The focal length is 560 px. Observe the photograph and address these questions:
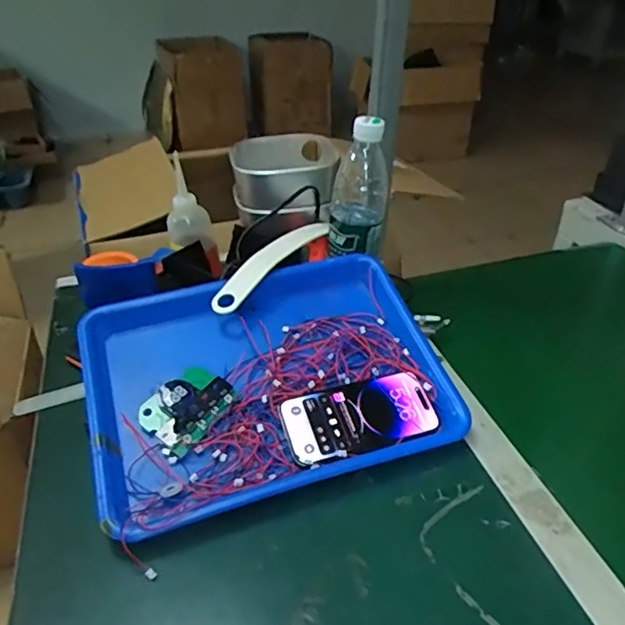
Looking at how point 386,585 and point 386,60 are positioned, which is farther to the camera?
point 386,60

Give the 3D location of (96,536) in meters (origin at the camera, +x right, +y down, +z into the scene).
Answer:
(-0.175, 0.181, 0.455)

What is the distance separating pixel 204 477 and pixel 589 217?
79.6 centimetres

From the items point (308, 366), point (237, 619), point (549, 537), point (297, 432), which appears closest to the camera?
point (237, 619)

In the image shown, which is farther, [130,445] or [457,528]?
[130,445]

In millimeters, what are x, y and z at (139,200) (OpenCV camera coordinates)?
(-409, -264, 1331)

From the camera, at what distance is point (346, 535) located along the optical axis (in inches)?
17.74

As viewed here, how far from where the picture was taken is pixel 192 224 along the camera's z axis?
2.431 feet

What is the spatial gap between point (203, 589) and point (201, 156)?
3.072ft

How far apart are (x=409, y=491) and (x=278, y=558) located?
0.413 ft

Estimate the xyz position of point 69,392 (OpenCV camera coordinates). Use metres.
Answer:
(-0.257, 0.085, 0.595)

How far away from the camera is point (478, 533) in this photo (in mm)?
452

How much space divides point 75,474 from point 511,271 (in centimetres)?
73.1

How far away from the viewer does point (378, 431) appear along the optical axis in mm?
523

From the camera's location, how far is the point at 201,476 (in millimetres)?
492

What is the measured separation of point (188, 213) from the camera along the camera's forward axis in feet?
2.414

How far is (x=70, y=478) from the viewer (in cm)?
49.1

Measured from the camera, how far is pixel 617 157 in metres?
0.953

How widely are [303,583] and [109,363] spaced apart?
0.975 ft

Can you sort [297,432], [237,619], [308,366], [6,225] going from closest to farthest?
[237,619] < [297,432] < [308,366] < [6,225]

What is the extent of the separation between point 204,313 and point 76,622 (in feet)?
1.007

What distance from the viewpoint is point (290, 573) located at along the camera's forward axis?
42.5cm
